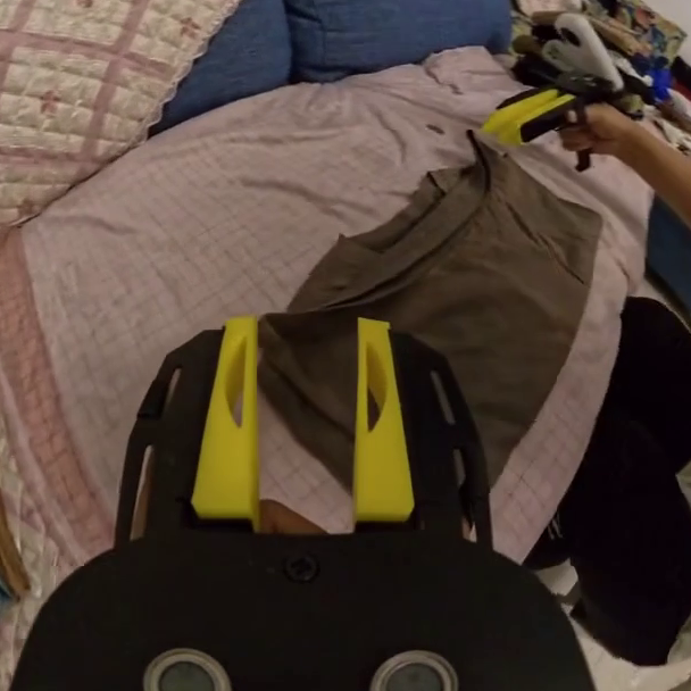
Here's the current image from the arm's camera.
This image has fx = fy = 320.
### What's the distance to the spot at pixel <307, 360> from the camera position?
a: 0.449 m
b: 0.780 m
a

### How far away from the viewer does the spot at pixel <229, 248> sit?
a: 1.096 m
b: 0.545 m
b

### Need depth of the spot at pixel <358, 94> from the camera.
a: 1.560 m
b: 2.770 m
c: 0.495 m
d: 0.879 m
d

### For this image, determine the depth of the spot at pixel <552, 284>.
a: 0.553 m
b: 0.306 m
a

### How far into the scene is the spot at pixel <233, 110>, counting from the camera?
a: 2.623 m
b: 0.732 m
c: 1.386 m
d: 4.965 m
b

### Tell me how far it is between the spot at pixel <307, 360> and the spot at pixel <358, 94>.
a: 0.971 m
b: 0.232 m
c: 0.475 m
a

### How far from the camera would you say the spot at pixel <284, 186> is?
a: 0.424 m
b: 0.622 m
b

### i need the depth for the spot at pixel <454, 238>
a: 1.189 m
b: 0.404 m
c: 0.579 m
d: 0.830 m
c

